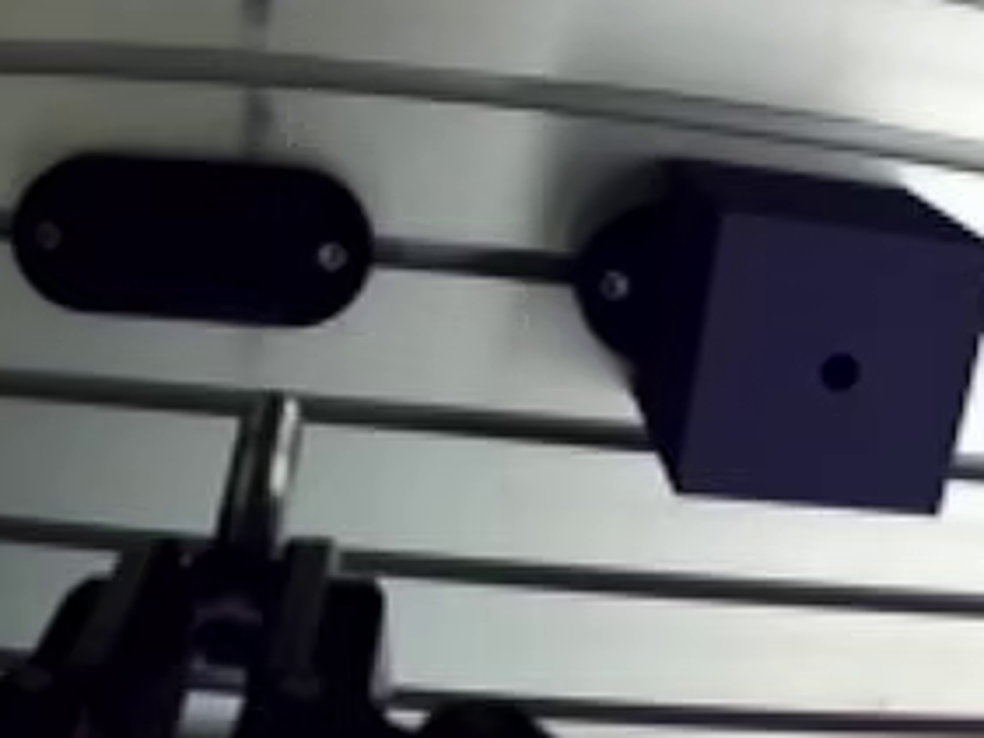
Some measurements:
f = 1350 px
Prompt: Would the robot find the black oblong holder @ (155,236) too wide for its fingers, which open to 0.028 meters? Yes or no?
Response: Yes.

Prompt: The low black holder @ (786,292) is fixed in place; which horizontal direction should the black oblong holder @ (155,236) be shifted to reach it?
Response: Right.

